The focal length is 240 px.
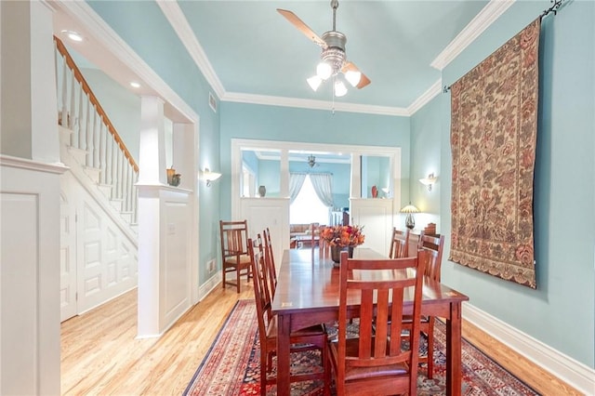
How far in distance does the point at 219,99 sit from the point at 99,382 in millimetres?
3902

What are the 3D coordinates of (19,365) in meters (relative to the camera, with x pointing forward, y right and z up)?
(1.04, -1.19, -0.72)

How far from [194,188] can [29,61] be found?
6.83 feet

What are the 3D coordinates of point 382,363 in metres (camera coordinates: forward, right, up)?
(1.19, 0.42, -0.81)

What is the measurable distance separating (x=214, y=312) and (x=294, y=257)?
1.31m

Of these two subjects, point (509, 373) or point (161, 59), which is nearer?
point (509, 373)

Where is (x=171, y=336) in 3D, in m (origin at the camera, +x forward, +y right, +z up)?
(2.35, -1.22, -1.34)

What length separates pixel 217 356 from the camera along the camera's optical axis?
6.68ft

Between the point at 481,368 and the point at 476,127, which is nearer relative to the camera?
the point at 481,368

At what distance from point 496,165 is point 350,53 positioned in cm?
208

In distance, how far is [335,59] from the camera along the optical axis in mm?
1993

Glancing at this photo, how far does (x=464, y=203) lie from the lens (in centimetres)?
267

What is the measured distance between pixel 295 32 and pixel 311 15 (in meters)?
0.28

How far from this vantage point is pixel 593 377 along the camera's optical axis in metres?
1.59

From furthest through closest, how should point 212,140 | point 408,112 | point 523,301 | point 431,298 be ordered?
point 408,112
point 212,140
point 523,301
point 431,298

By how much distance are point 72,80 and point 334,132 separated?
152 inches

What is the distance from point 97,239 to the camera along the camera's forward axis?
3.10m

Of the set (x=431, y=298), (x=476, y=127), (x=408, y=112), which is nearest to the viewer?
(x=431, y=298)

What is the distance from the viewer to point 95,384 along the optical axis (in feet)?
5.63

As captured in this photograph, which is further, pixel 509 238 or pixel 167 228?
pixel 167 228

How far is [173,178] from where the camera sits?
2.65 meters

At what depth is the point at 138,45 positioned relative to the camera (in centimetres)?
194

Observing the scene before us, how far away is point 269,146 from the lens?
4383 millimetres
